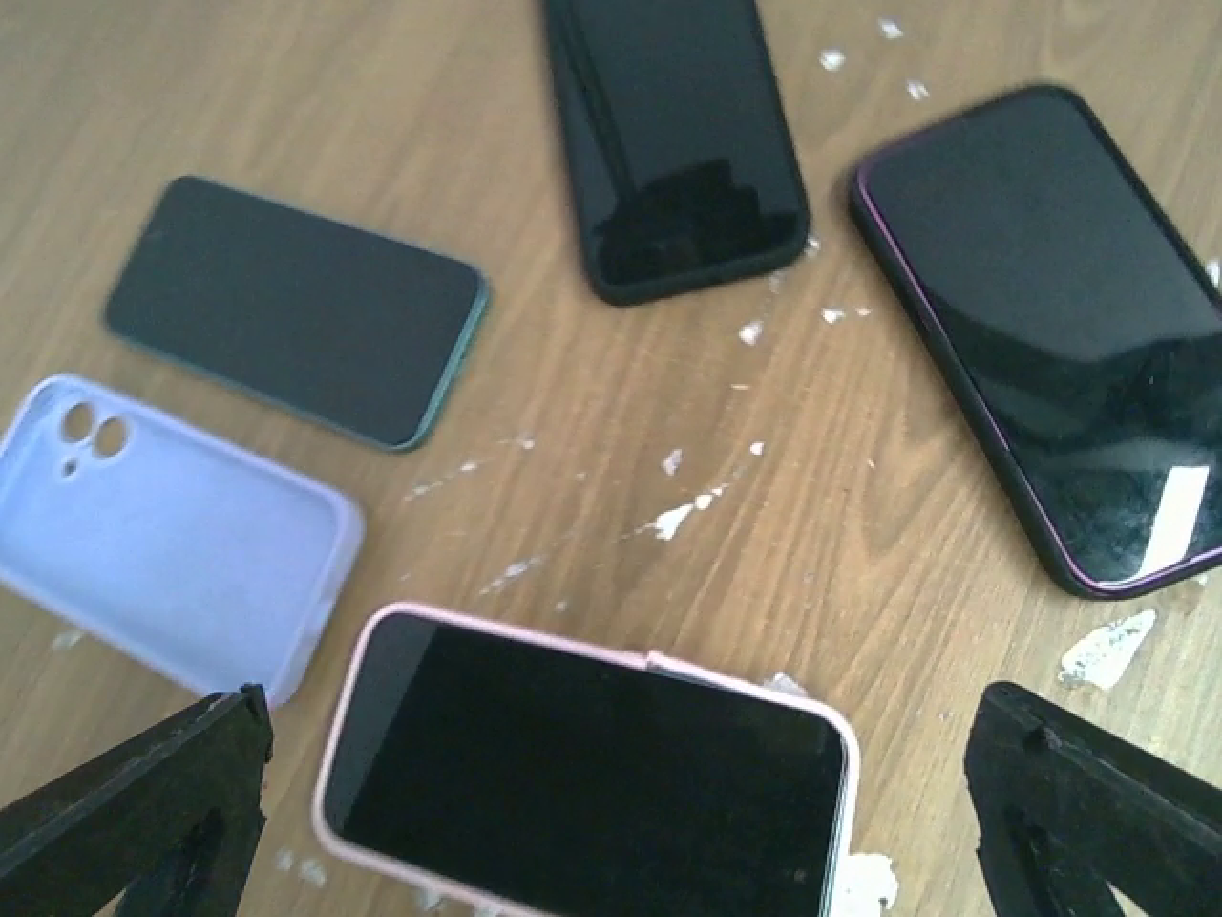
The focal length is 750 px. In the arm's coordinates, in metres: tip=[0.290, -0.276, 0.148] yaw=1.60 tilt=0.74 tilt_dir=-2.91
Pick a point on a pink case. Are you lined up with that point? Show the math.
Pink case: at (659, 663)
Where the gripper would land, going straight down: (694, 704)
Error right in the picture ≈ -0.009 m
Error up in the picture ≈ 0.010 m
Picture right, in the arm's axes = (cos(yaw), sin(yaw)) = (cos(1.60), sin(1.60)) = (-0.029, 1.000)
Picture up, in the arm's axes = (-sin(yaw), cos(yaw)) = (-1.000, -0.029)
Move = error right · picture right + error up · picture up = -0.009 · (-0.029, 1.000) + 0.010 · (-1.000, -0.029) = (-0.010, -0.009) m
New position = tip + move = (0.290, -0.276) + (-0.010, -0.009) = (0.280, -0.285) m
Length of the move = √((-0.010)² + (-0.009)²) = 0.013 m
Lined up (within 0.02 m)? 0.013 < 0.02, so yes
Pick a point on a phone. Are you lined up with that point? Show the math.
Phone: at (516, 772)
Where the gripper would land, going straight down: (694, 704)
Error right in the picture ≈ -0.052 m
Error up in the picture ≈ -0.019 m
Picture right, in the arm's axes = (cos(yaw), sin(yaw)) = (cos(1.60), sin(1.60)) = (-0.029, 1.000)
Picture up, in the arm's axes = (-sin(yaw), cos(yaw)) = (-1.000, -0.029)
Move = error right · picture right + error up · picture up = -0.052 · (-0.029, 1.000) + (-0.019) · (-1.000, -0.029) = (0.021, -0.051) m
New position = tip + move = (0.290, -0.276) + (0.021, -0.051) = (0.311, -0.327) m
Length of the move = √(0.021² + (-0.051)²) = 0.055 m
Lined up (within 0.02 m)? 0.055 ≥ 0.02, so no
